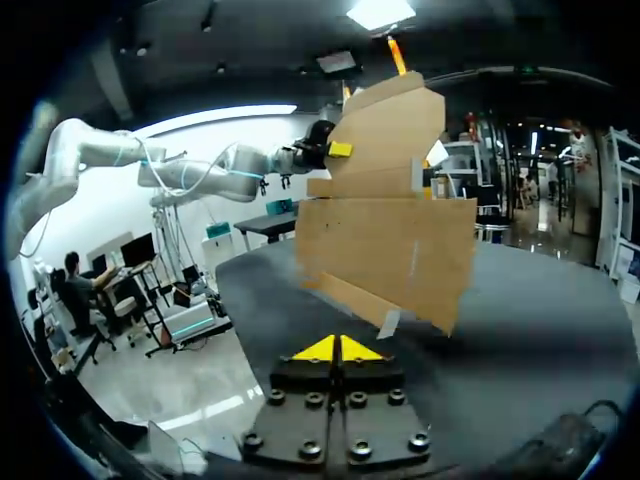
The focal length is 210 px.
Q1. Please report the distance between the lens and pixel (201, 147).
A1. Around 93.0 inches.

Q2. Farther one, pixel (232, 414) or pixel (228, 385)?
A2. Pixel (228, 385) is the more distant one.

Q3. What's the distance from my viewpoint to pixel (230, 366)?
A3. Close to 46.3 inches.

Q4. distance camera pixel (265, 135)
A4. Depth: 115.0 inches.

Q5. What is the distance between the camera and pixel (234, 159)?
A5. The camera is 18.8 inches from pixel (234, 159).

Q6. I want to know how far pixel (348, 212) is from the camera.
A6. It's roughly 12.8 inches from the lens.

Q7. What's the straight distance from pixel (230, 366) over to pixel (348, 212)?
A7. I get 55.0 inches.

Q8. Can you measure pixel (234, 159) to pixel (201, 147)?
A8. ~114.4 inches

